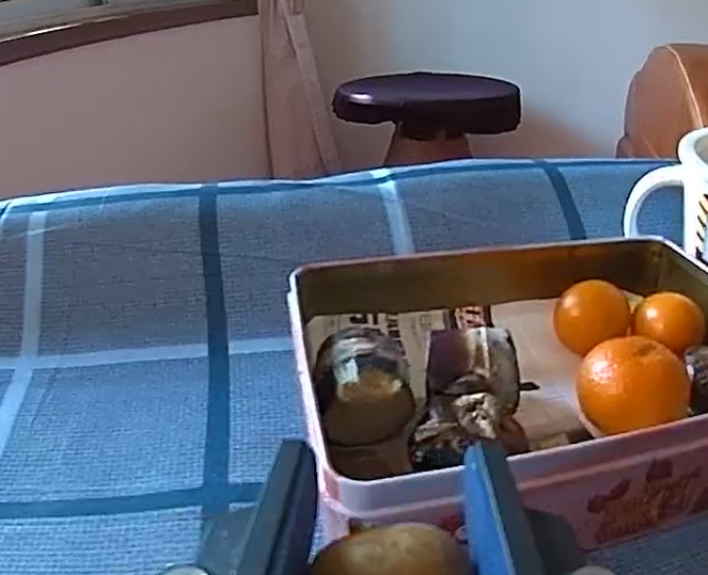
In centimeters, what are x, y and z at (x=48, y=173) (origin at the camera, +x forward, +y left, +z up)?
(147.3, 75.5, 28.2)

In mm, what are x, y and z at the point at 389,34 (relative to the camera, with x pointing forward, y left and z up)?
(2401, -129, 981)

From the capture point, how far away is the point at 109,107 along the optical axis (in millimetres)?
1641

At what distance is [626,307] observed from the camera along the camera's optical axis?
297 millimetres

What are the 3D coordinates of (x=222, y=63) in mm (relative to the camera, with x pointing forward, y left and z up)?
(2095, 450, 758)

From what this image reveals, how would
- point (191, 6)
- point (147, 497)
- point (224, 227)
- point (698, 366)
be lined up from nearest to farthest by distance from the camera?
point (147, 497) < point (698, 366) < point (224, 227) < point (191, 6)

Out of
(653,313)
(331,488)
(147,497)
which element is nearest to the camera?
(331,488)

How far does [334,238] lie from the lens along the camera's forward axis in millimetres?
358

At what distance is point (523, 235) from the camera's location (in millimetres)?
364

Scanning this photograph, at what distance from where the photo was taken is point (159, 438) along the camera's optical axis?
0.868ft

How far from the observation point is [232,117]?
7.218 feet

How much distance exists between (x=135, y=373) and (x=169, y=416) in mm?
42

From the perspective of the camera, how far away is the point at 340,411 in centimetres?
23.5

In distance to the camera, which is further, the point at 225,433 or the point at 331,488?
the point at 225,433

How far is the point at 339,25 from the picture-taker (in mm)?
2437

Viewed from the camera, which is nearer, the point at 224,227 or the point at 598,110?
the point at 224,227

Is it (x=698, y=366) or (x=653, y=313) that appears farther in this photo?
(x=653, y=313)

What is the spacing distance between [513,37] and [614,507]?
2348 mm

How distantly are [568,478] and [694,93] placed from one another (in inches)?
46.84

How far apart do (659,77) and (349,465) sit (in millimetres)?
1456

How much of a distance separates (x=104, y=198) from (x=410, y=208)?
18.1 centimetres

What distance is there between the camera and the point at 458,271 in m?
0.318

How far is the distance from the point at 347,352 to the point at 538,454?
0.308 ft
